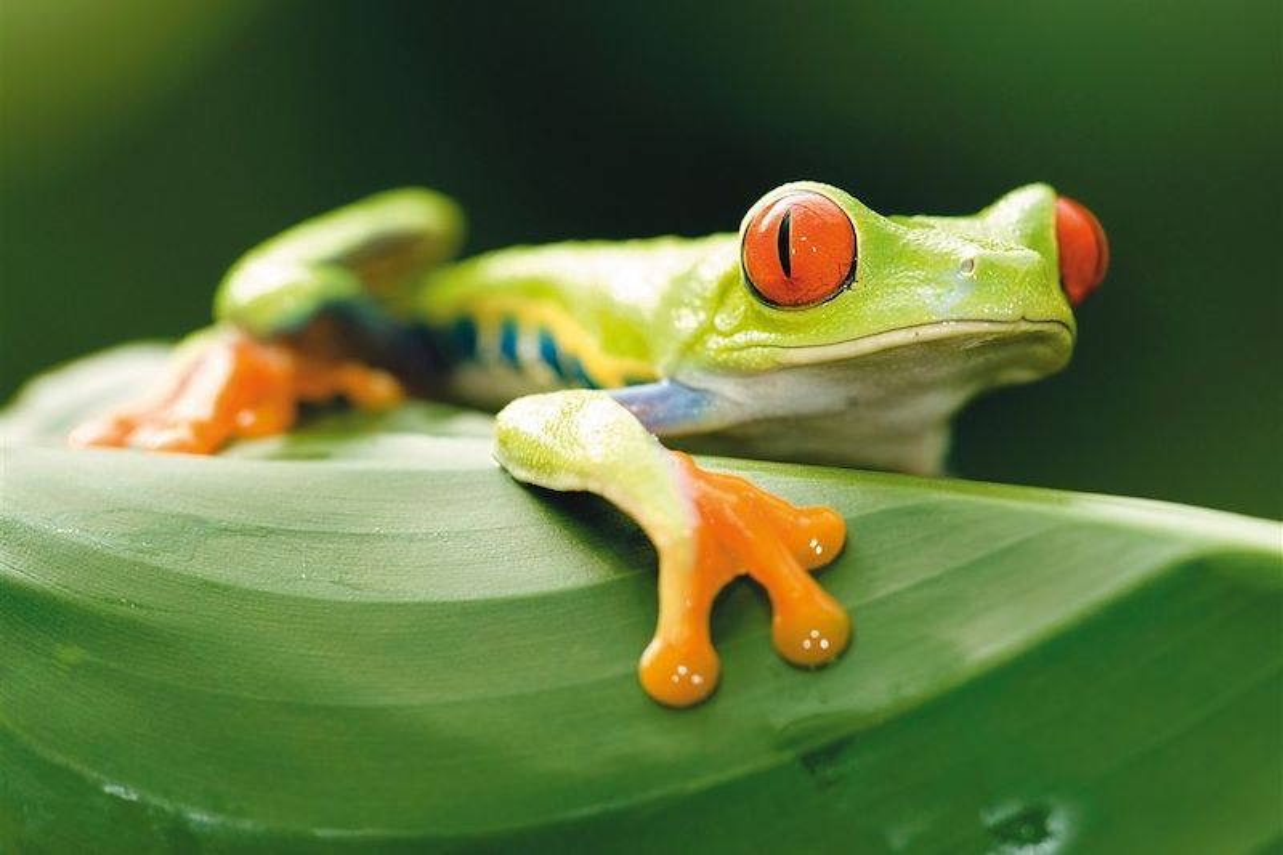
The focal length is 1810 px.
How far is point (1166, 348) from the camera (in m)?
0.170
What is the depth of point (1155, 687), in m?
0.078
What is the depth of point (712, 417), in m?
0.107
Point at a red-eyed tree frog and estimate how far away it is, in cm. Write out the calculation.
Pixel: (650, 366)
Edge pixels: (72, 438), (1067, 358)
Size in the image = √((1067 - 72)² + (438 - 358)²) = 998 px
True size ≈ 5.8 cm
Distance = focal length × true size / size in the image = 1810 × 5.8 / 998 = 10.5 cm
